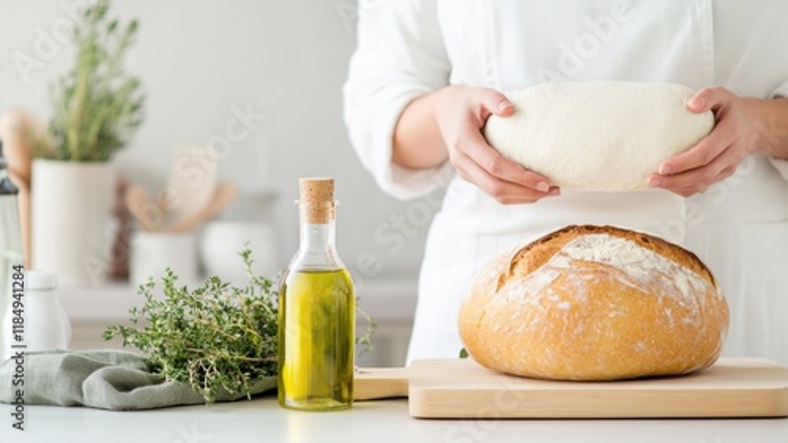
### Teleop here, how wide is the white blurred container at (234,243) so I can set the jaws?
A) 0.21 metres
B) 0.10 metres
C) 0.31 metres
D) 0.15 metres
B)

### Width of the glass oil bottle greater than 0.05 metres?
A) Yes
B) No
A)

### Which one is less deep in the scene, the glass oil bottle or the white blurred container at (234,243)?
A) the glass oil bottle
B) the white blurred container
A)

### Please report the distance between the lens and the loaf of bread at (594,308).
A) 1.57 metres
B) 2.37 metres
A)

